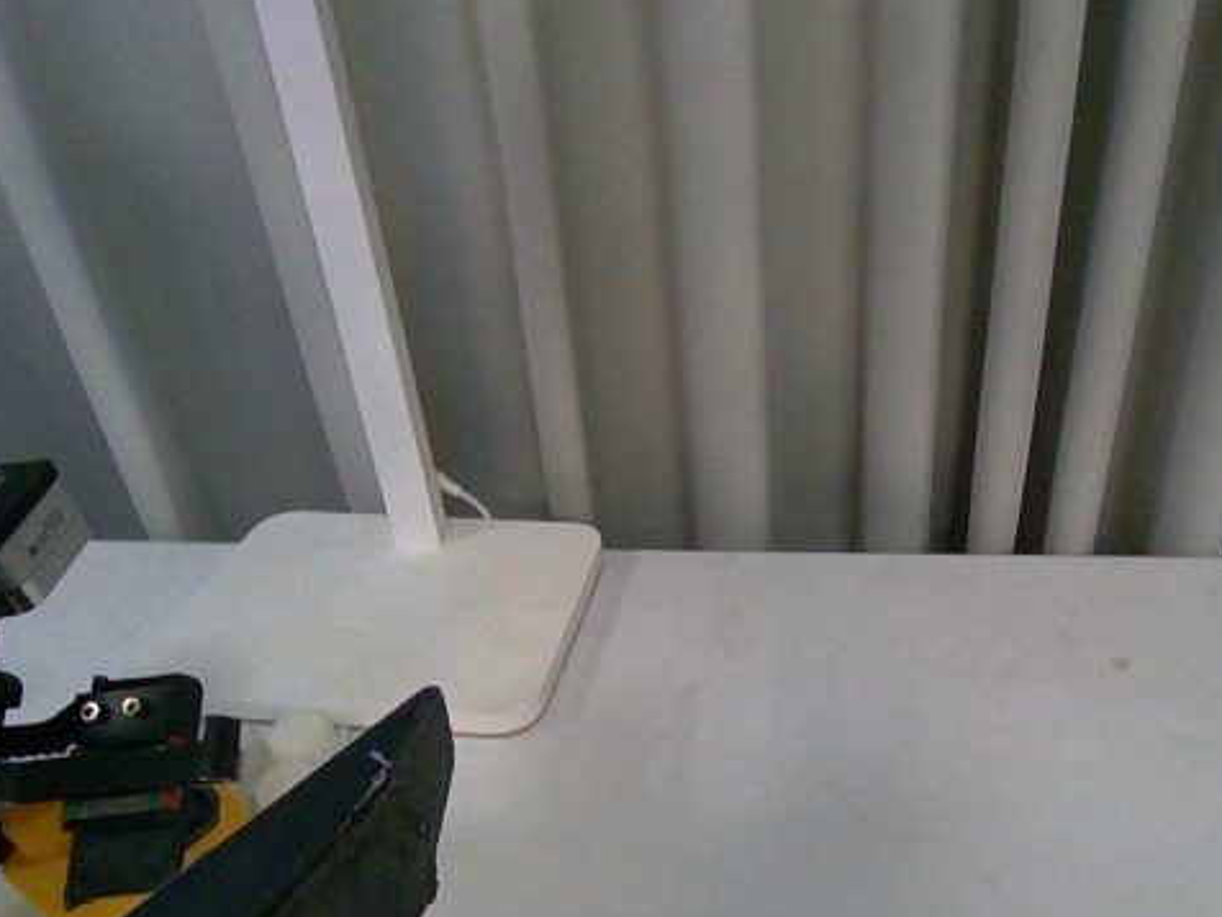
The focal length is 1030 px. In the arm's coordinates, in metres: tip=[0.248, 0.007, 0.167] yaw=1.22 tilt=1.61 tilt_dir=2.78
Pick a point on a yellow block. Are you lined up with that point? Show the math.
Yellow block: at (32, 848)
Where the gripper would land if it went straight down: below the image
Gap right in the image ≈ -0.217 m
Gap up in the image ≈ 0.124 m
Image right, in the arm's axes = (cos(yaw), sin(yaw)) = (cos(1.22), sin(1.22)) = (0.344, 0.939)
Image up, in the arm's axes = (-sin(yaw), cos(yaw)) = (-0.939, 0.344)
Move = gap right × image right + gap up × image up = -0.217 × (0.344, 0.939) + 0.124 × (-0.939, 0.344) = (-0.191, -0.161) m
Goal = tip + move = (0.248, 0.007) + (-0.191, -0.161) = (0.057, -0.154) m
Distance to move = √((-0.191)² + (-0.161)²) = 0.250 m
Lined up (within 0.02 m)? 0.250 ≥ 0.02, so no
